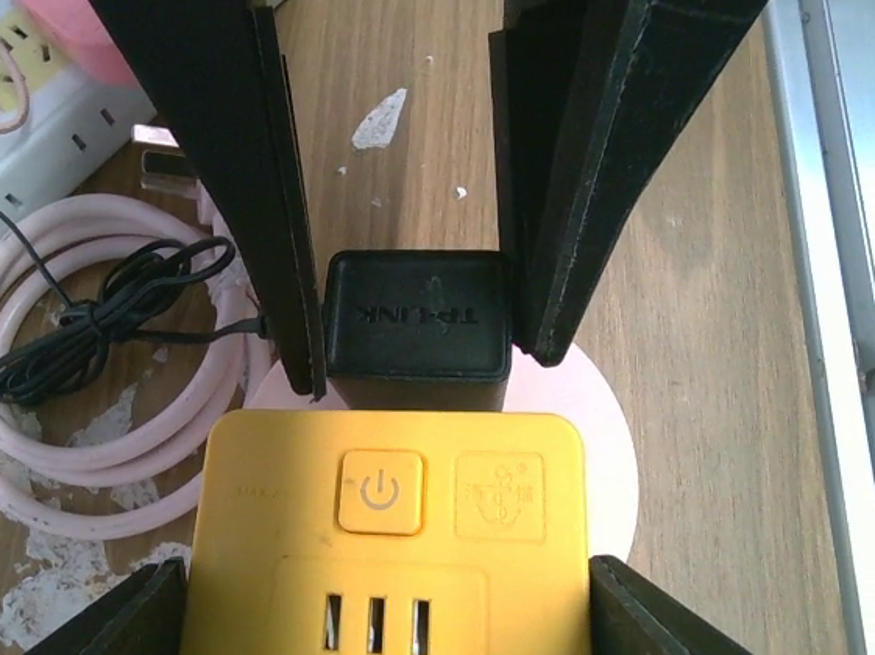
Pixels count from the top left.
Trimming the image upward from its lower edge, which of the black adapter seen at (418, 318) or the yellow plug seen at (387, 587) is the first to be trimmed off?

The yellow plug

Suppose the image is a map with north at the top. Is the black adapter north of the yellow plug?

Yes

